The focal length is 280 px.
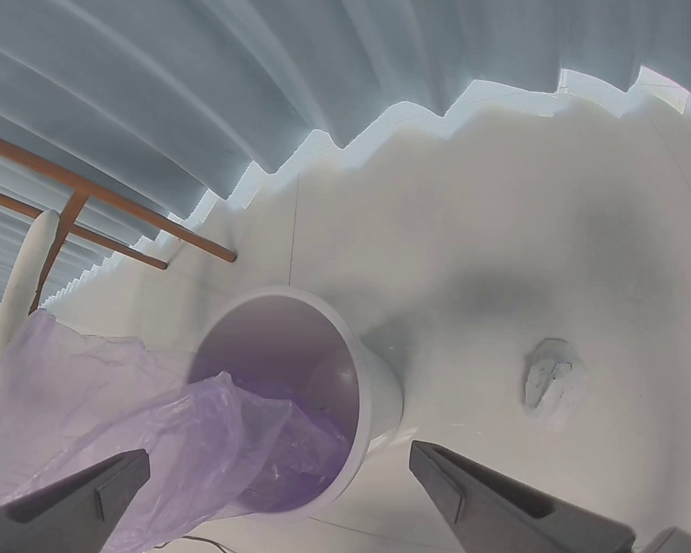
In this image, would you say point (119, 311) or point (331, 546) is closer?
point (331, 546)

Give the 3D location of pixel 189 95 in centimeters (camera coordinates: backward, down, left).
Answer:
(-44.9, -36.0, 27.7)

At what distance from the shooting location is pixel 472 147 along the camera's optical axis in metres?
0.52

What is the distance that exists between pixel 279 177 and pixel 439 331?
557 millimetres

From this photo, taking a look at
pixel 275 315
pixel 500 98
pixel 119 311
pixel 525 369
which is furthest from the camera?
pixel 119 311

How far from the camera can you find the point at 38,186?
0.54 meters

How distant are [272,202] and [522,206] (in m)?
0.55

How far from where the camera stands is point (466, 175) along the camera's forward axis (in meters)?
0.51

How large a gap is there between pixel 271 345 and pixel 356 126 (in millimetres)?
496

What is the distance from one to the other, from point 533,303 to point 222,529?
0.69 m

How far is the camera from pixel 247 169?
754 mm

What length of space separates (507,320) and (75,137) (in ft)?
3.23

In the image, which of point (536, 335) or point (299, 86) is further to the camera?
point (299, 86)

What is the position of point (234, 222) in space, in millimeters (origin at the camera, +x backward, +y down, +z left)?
(-745, -156, 300)

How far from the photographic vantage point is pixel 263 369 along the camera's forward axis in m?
0.38

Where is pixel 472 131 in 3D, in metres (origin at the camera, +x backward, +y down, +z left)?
(-0.537, -0.288, -0.259)

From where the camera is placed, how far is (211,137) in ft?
2.06

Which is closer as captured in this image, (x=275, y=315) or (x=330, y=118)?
(x=275, y=315)

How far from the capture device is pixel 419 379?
16.25 inches

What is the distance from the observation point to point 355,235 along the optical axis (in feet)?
1.84

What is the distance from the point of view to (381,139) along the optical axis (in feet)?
2.06

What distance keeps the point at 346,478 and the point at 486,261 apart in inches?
14.90

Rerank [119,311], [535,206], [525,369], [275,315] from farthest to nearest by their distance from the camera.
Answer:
[119,311] → [535,206] → [525,369] → [275,315]
